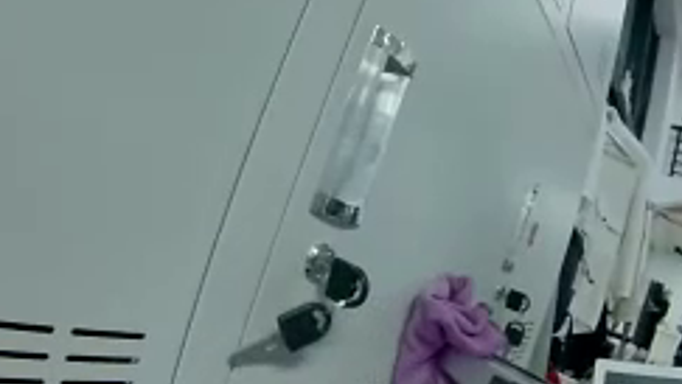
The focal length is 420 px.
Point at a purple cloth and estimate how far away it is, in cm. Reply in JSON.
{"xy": [447, 320], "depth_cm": 30.4}
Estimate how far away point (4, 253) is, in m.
0.11
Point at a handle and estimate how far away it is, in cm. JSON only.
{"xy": [385, 71], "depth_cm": 23.2}
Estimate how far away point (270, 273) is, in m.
0.20
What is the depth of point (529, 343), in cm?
63.0
